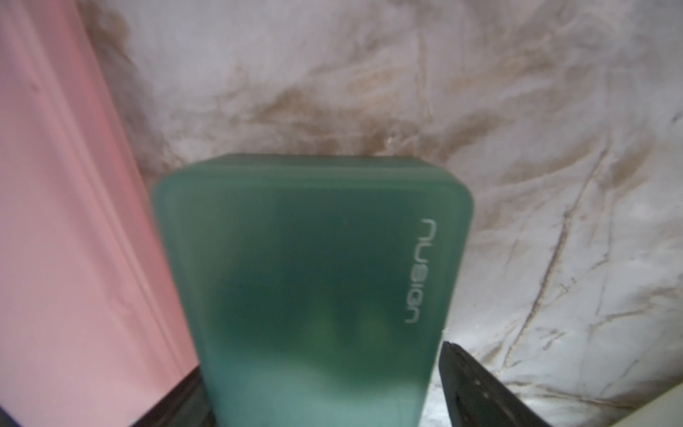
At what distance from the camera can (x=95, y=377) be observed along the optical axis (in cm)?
10.7

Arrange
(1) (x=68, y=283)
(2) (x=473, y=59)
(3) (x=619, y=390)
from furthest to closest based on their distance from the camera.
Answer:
(3) (x=619, y=390) > (1) (x=68, y=283) > (2) (x=473, y=59)

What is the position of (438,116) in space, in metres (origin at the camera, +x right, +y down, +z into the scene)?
(0.028, -0.027, 0.067)

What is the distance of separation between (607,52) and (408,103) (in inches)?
1.98

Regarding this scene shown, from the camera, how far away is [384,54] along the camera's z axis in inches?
2.40

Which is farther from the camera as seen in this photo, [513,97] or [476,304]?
[476,304]

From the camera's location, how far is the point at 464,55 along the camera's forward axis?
0.06 m

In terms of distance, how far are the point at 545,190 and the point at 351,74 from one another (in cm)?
6.8

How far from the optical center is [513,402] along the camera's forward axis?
0.06m

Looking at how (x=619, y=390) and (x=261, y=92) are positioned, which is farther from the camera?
(x=619, y=390)

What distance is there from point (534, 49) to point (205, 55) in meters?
0.08

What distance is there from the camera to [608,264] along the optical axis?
0.09m

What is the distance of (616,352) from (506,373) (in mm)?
46

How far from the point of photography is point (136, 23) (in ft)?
0.19

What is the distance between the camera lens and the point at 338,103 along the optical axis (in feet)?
0.21

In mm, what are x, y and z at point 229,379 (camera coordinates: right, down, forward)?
(-30, 42, 68)

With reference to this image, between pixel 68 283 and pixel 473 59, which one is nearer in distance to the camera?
pixel 473 59

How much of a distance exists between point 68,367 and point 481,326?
17.7 cm

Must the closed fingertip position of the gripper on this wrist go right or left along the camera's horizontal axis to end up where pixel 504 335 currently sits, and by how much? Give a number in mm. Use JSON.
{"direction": "right", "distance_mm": 69}

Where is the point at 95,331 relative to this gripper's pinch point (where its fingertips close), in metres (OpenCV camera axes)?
(-0.098, -0.009, 0.001)

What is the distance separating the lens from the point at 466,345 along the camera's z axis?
0.10m

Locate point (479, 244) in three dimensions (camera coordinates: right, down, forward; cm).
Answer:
(4.9, 0.7, 8.2)

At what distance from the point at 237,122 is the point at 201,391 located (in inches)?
2.93

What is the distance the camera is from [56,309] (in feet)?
0.30

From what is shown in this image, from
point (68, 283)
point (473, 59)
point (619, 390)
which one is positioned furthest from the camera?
point (619, 390)

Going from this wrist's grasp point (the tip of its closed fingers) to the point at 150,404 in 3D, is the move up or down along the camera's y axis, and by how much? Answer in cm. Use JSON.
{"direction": "down", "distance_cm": 3.2}

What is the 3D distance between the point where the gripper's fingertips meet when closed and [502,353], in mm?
71
